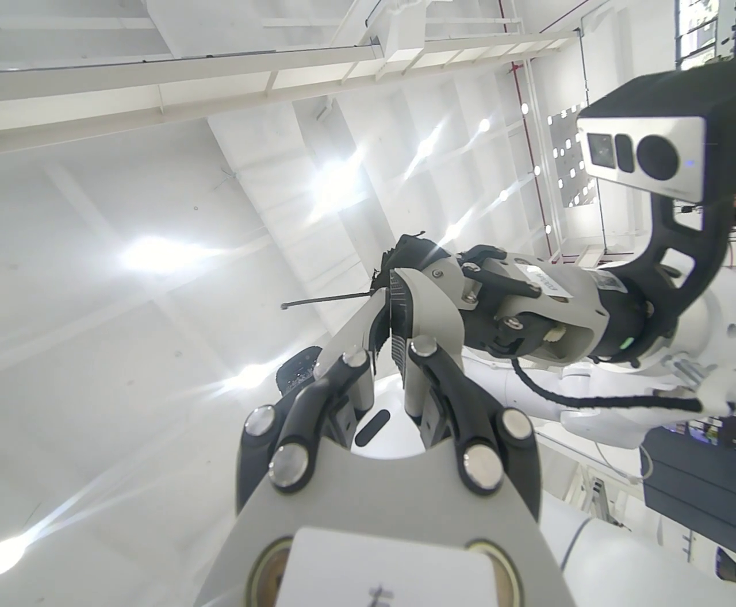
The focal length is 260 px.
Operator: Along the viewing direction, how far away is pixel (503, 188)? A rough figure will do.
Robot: approx. 497 centimetres
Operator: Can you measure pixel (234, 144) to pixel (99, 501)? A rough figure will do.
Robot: approx. 303 centimetres
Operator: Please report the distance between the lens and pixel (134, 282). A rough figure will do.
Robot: approx. 204 centimetres
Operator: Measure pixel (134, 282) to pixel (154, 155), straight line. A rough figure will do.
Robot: approx. 109 centimetres
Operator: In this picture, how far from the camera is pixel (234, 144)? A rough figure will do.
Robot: approx. 228 centimetres
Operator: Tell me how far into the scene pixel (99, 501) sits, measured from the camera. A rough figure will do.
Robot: approx. 192 centimetres
